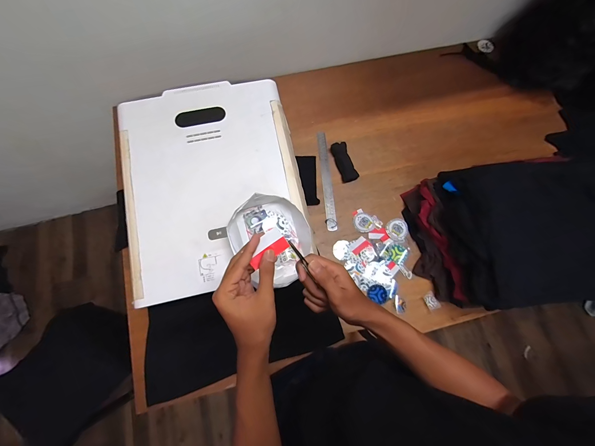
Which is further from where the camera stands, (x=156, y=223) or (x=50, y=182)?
(x=50, y=182)

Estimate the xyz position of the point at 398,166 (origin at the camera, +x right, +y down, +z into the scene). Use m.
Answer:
(0.317, -0.178, 0.827)

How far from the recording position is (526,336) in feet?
4.920

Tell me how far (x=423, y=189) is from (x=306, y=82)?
0.556 metres

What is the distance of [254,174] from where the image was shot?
0.632 metres

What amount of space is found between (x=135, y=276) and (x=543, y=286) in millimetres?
1002

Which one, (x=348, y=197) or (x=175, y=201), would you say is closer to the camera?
(x=175, y=201)

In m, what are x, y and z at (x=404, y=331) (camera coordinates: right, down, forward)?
(0.160, 0.163, 0.395)

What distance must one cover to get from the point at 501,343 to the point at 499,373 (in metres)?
0.157

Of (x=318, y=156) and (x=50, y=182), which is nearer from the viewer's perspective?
(x=318, y=156)

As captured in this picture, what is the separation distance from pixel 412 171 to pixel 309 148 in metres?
0.331

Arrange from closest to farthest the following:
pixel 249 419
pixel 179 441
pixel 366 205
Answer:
pixel 249 419 → pixel 366 205 → pixel 179 441

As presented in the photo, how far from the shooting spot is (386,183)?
81.9cm

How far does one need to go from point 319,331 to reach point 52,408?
95.1 centimetres

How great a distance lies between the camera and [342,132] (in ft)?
2.785

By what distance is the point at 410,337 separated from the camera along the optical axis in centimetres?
39.5

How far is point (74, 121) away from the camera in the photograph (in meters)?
1.637

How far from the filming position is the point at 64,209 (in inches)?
66.67

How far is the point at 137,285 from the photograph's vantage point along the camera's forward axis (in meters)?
0.562

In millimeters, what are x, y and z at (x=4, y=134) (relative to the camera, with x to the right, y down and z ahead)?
(-1593, -483, 1433)

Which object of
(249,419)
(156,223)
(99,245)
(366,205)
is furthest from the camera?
(99,245)

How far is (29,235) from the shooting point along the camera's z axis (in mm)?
1551

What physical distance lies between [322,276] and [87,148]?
2034mm
